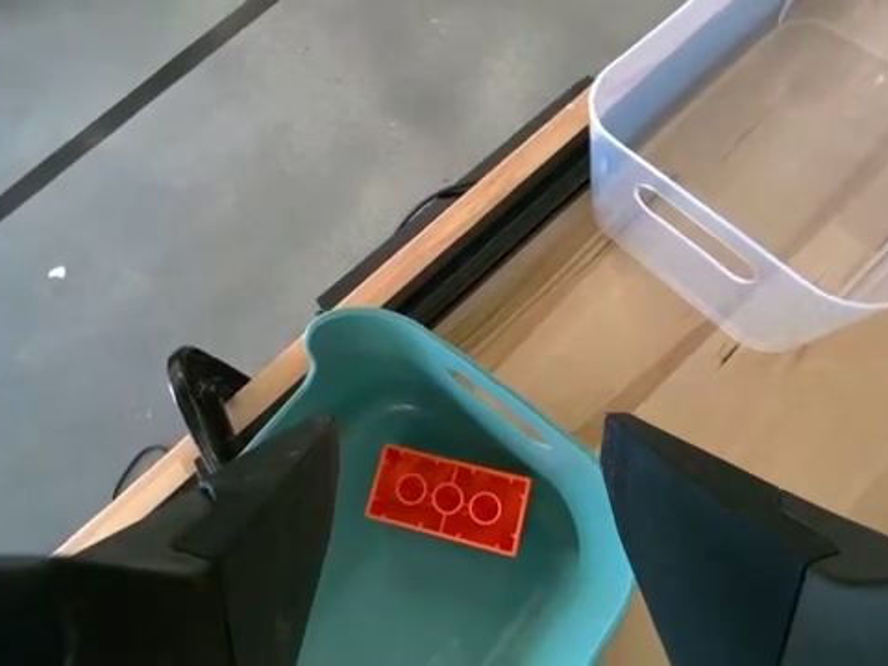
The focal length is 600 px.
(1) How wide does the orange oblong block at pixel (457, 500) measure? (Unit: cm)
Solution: 3.2 centimeters
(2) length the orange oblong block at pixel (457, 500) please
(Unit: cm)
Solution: 6.5 centimeters
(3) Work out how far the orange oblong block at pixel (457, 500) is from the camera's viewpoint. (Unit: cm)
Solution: 25.5 centimeters
